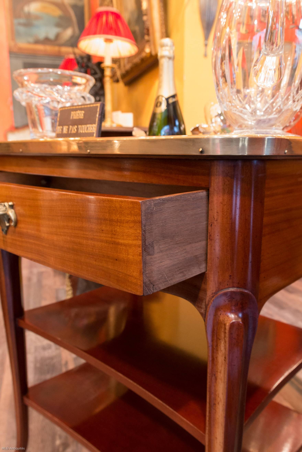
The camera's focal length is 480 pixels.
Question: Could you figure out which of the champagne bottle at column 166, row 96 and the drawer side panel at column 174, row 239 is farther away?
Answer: the champagne bottle

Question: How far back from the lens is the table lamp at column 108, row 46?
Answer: 182.0 cm

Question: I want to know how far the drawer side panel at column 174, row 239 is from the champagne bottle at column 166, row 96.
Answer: 50.6 cm

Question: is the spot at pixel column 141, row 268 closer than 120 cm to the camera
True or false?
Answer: true

